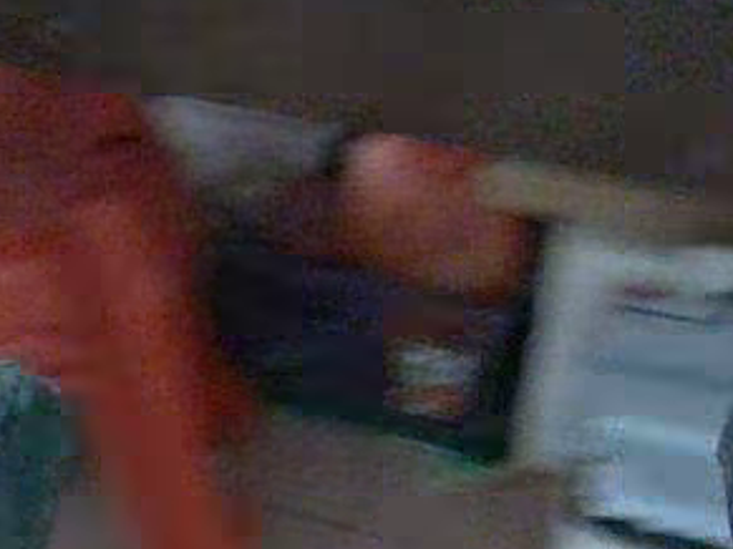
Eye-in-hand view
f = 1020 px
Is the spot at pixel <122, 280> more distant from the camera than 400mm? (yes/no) yes
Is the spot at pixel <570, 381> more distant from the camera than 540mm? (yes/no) yes
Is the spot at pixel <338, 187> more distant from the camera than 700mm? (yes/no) yes
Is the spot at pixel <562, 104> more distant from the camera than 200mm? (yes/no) yes
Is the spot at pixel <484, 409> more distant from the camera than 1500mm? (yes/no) no
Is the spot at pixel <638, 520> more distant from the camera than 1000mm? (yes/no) no
